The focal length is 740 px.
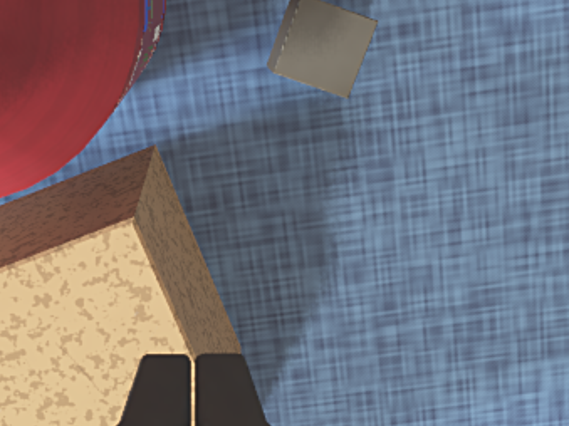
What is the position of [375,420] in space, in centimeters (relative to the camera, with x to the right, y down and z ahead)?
(2.9, 6.8, 25.2)

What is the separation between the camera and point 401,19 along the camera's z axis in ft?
0.704

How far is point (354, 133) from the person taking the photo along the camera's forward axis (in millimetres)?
223

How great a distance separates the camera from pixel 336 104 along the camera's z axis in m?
0.220

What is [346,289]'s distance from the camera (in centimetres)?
23.7

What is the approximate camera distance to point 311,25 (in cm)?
19.2

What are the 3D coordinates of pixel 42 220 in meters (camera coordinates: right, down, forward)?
(-0.058, 0.002, 0.174)

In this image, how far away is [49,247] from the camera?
0.148 m

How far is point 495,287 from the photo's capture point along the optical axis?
24.2 cm

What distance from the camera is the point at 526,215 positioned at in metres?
0.236
